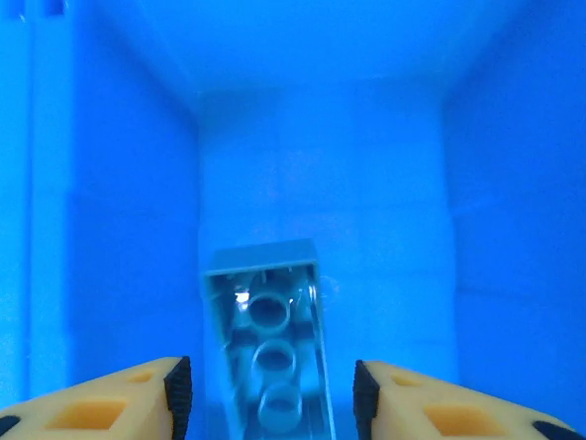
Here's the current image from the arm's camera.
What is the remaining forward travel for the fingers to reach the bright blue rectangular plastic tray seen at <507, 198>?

6.1 centimeters.

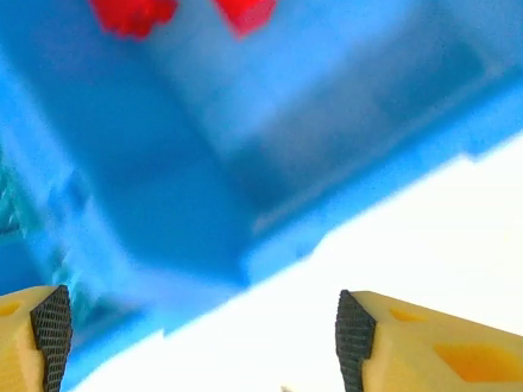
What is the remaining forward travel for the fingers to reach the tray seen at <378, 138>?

12.8 centimeters.

